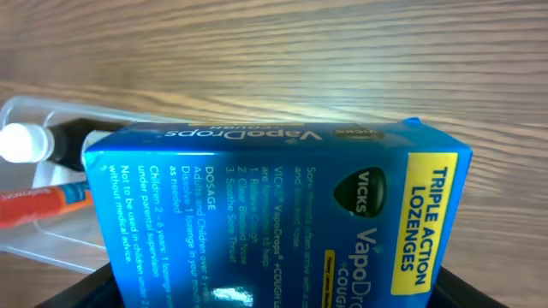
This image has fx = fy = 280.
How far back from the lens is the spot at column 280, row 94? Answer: The estimated depth of the spot at column 280, row 94 from the camera is 11.7 in.
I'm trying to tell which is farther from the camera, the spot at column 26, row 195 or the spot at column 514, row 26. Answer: Between the spot at column 26, row 195 and the spot at column 514, row 26, the greater distance from the camera belongs to the spot at column 514, row 26.
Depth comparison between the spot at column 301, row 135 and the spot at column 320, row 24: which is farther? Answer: Of the pair the spot at column 301, row 135 and the spot at column 320, row 24, the one farther out is the spot at column 320, row 24.
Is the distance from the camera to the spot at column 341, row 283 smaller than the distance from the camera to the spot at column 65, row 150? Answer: Yes
